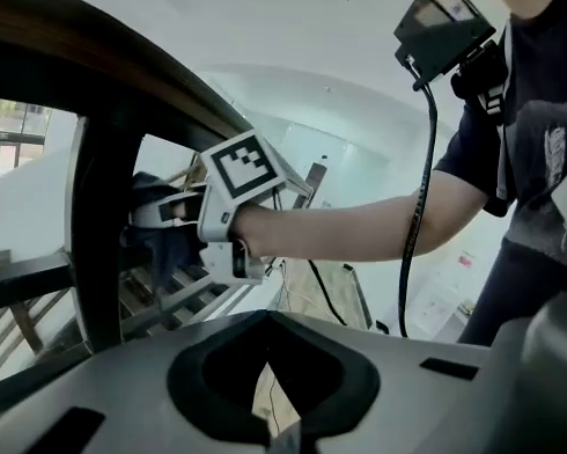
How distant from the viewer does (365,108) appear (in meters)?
2.876

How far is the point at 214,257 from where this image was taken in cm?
17.5

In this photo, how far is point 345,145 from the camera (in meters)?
3.125

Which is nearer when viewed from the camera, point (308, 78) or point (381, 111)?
point (308, 78)

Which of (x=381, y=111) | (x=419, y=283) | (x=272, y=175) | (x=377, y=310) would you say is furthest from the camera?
(x=381, y=111)

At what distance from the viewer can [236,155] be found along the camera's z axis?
0.157m

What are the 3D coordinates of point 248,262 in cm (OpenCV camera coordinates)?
(-4.0, 4.0, 19.2)

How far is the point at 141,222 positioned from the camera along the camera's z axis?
16.2 cm

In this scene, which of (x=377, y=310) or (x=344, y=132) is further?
(x=344, y=132)

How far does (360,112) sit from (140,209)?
3893mm

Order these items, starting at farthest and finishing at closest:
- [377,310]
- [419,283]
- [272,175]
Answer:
1. [377,310]
2. [419,283]
3. [272,175]

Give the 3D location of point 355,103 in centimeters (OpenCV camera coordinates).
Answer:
(144.6, -238.9, 289.8)

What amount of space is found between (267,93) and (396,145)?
9.385 feet

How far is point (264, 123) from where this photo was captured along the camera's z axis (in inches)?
137.05

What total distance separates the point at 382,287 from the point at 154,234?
2363 millimetres

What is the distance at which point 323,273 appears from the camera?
8.609 feet

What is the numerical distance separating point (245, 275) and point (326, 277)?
2572mm

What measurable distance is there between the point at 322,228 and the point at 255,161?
9.9 cm

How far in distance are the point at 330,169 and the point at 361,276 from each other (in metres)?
2.022

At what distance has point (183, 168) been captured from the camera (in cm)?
178.7

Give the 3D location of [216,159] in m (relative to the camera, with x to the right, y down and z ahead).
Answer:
(-0.063, -0.065, 0.153)

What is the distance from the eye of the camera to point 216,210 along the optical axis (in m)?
0.154

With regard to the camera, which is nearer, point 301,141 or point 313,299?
point 313,299
